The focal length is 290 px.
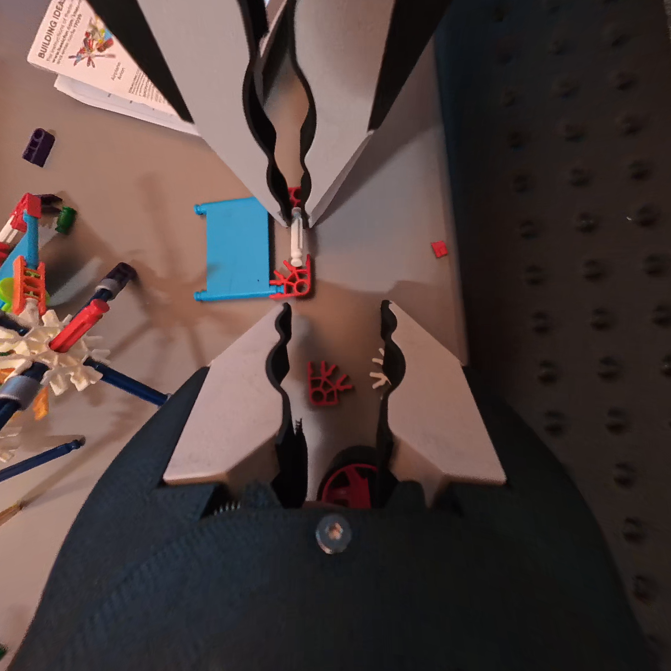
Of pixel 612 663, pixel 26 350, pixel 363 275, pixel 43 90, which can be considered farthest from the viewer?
pixel 43 90

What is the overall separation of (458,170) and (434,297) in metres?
0.067

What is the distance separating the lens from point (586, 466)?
0.394 ft

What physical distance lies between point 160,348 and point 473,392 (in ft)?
0.567

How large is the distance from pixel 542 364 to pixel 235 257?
0.544 ft

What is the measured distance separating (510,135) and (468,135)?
0.019m

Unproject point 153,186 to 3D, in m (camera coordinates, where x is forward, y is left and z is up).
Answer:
(0.183, 0.116, 0.095)

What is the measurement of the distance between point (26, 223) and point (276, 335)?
0.611 ft

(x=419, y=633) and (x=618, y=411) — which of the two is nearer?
(x=419, y=633)

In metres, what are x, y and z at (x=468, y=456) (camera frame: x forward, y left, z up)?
(0.065, -0.030, -0.028)

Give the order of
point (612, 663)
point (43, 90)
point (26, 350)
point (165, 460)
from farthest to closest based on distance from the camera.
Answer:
point (43, 90), point (26, 350), point (165, 460), point (612, 663)

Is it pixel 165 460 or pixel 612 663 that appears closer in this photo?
pixel 612 663

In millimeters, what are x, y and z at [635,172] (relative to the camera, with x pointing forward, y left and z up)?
(125, -132, 72)

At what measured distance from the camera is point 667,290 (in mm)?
120

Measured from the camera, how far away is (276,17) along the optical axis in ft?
0.522

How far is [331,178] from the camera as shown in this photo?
118 millimetres

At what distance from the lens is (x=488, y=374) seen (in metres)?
0.137

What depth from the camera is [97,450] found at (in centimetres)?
17.5

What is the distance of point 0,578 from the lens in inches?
7.00

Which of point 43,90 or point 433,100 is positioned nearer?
point 433,100

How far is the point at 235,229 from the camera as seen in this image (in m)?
0.168

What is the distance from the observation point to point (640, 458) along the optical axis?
0.384 ft

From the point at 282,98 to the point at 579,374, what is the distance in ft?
0.715
